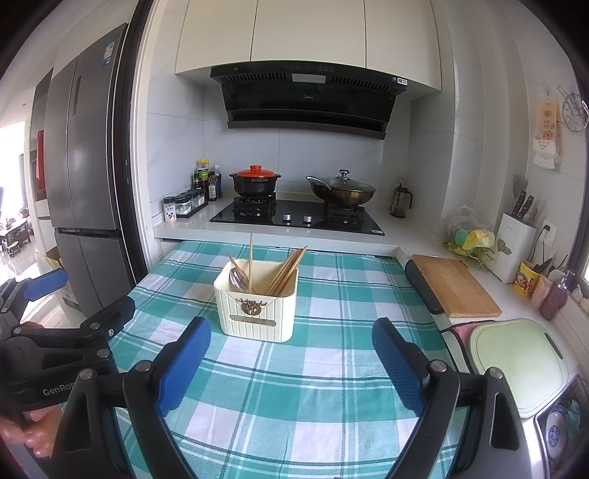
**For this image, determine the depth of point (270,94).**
92.9 cm

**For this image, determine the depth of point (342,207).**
101.7 cm

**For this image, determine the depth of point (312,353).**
43.7 cm

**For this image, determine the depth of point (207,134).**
119.8 cm

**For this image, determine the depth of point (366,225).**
99.0 cm

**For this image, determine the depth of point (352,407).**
32.2 cm

